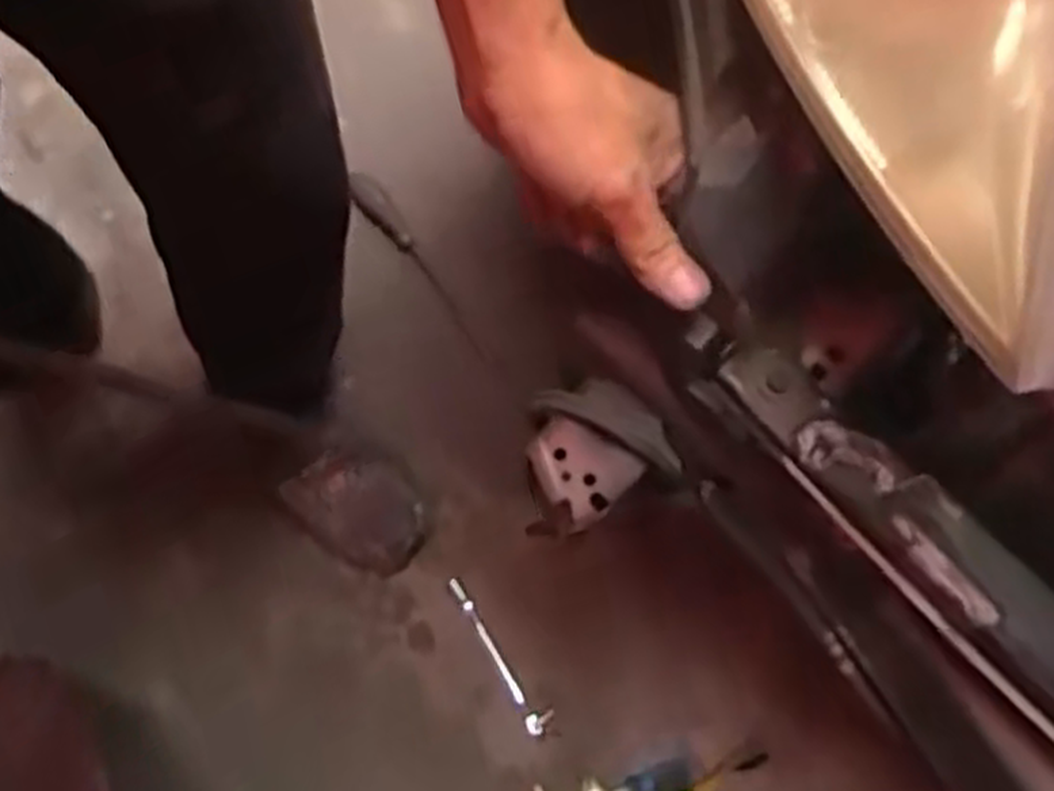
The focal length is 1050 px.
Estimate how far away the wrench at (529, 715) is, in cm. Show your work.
Edge pixels: (458, 577), (546, 735)
True size parallel to the image plane ≈ 18.0 cm
Size in pixels = sqrt((546 - 458)^2 + (735 - 577)^2) = 181 px
Depth = focal length * true size / size in pixels = 1050 * 18.0 / 181 = 104.4 cm
